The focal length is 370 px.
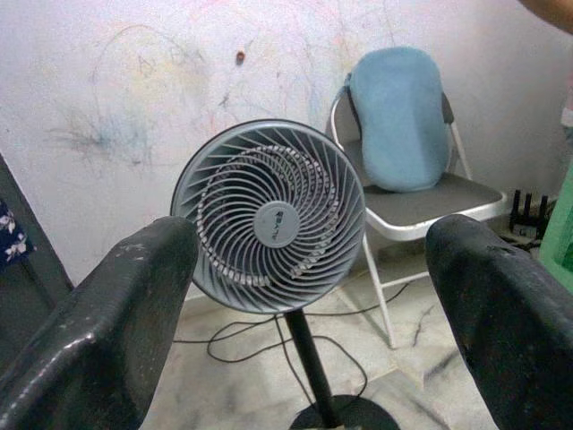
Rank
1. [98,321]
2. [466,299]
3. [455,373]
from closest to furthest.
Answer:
[98,321] < [466,299] < [455,373]

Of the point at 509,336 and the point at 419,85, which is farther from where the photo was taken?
the point at 419,85

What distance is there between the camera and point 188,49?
3.380 ft

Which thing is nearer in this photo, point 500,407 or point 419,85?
point 500,407

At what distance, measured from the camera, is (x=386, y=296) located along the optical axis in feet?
4.020

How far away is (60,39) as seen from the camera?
3.135 ft

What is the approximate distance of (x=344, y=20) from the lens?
109.2 cm

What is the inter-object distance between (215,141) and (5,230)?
2.279 ft

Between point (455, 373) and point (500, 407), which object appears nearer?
point (500, 407)

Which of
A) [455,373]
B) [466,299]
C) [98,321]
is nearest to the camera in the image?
[98,321]

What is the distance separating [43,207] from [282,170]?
0.947 metres

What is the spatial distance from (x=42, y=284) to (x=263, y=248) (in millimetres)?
894

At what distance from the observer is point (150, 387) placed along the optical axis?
7.2 cm

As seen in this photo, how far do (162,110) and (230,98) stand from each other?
0.665 feet

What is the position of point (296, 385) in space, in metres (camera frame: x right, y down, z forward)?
(0.018, 0.466, 0.990)

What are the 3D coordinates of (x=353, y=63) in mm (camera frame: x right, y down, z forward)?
(197, -474, 1138)

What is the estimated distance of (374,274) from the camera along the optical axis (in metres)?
1.066

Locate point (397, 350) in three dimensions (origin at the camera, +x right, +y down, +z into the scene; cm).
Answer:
(30.3, 38.6, 103.2)

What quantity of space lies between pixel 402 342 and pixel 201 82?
37.64 inches

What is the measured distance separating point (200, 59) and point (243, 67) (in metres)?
0.122

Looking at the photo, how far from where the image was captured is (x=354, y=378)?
0.980 meters

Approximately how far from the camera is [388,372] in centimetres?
97.9

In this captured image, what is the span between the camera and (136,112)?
3.454ft
